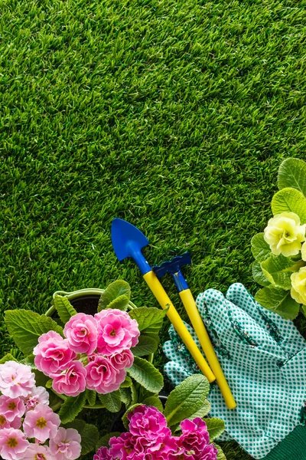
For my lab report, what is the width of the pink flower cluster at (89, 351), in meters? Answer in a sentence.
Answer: To fit around the pink flower cluster at (89, 351), the fingers should spread 0.103 m.
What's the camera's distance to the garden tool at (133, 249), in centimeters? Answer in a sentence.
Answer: The depth of the garden tool at (133, 249) is 107.0 cm.
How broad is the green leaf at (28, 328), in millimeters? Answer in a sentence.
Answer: To fit around the green leaf at (28, 328), the fingers should spread 49 mm.
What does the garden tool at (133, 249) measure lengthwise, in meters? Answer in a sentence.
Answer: The span of the garden tool at (133, 249) along its longest direction is 0.268 m.
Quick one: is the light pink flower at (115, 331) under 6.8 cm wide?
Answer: yes
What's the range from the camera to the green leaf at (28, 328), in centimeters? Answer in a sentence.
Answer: The camera sees the green leaf at (28, 328) at a depth of 82.6 cm.
